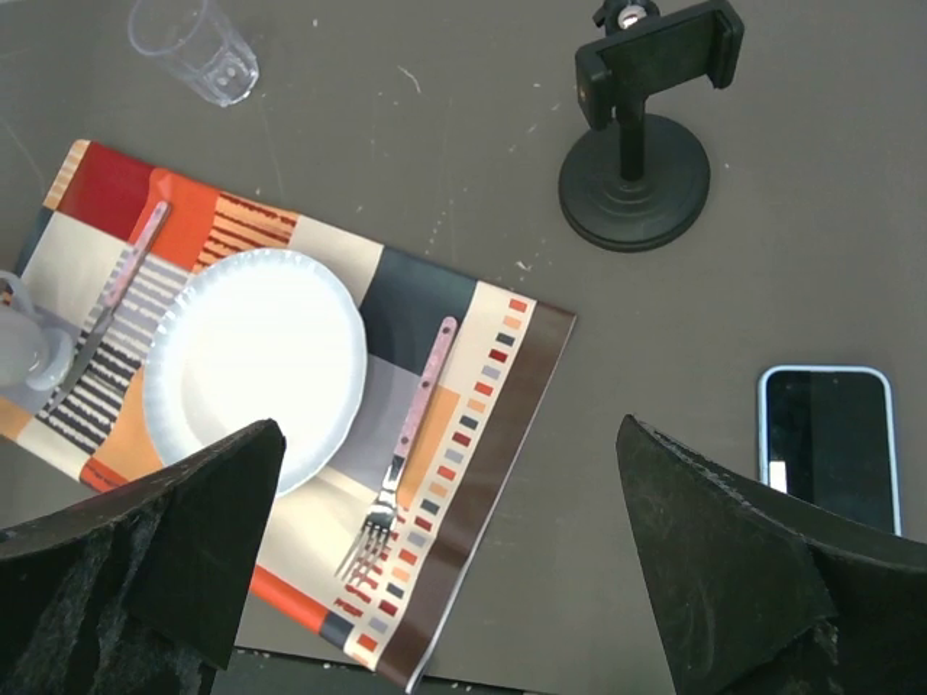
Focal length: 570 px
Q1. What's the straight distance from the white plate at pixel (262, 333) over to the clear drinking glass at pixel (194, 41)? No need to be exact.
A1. 27 cm

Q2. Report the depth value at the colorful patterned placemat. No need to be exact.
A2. 44 cm

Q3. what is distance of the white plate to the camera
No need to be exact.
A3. 49 cm

